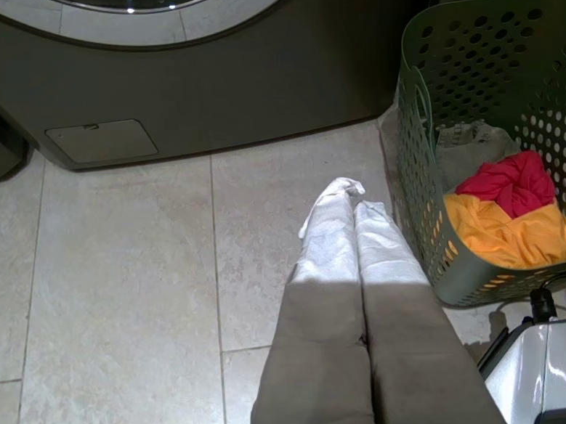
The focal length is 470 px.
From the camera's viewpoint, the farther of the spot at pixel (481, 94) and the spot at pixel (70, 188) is the spot at pixel (70, 188).
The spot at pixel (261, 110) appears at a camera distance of 891 millimetres.
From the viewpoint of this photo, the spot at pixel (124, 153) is 956 millimetres away.
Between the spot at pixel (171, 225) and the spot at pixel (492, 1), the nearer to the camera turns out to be the spot at pixel (492, 1).
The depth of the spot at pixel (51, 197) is 1004 millimetres.
